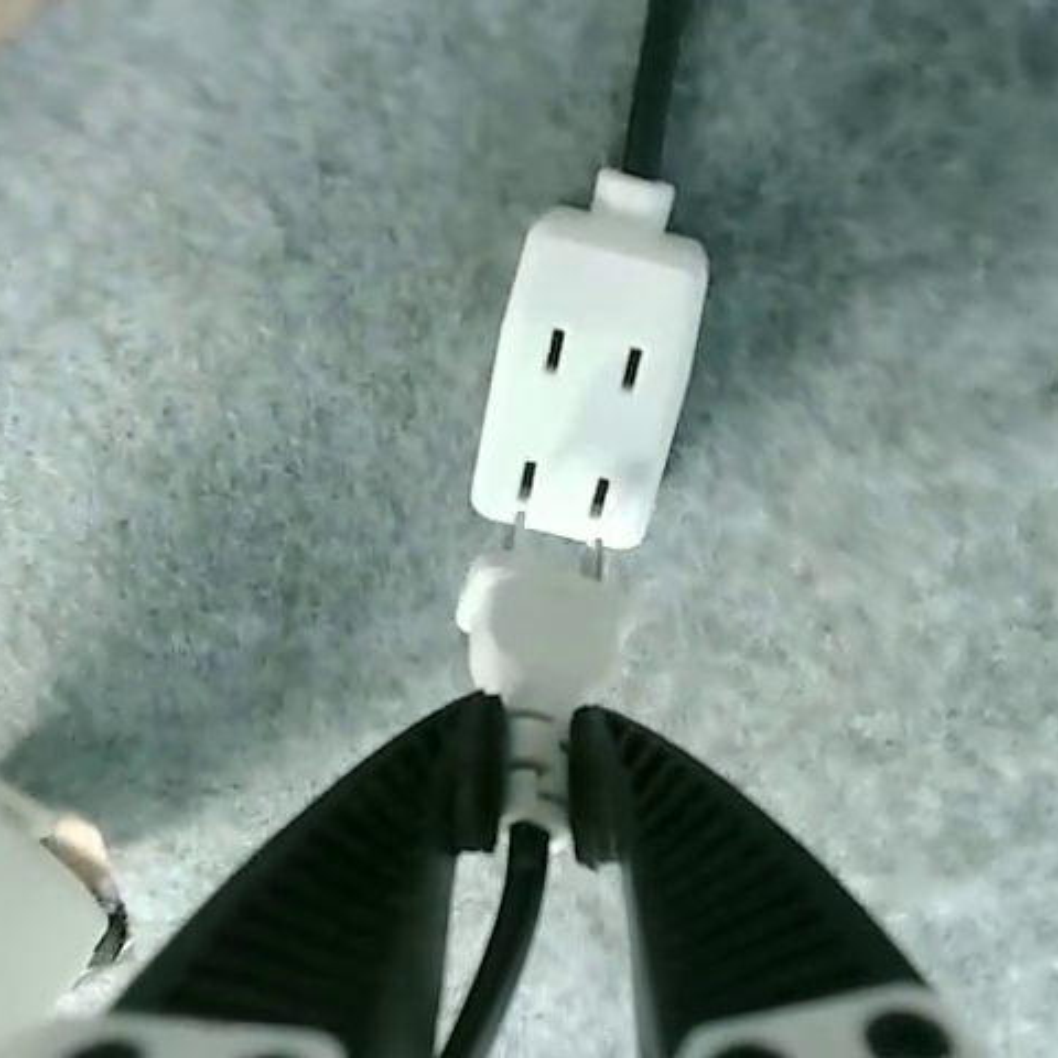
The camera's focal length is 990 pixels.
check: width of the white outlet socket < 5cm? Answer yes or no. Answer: yes
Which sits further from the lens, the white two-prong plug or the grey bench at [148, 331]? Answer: grey bench
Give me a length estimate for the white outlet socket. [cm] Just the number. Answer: 5.5
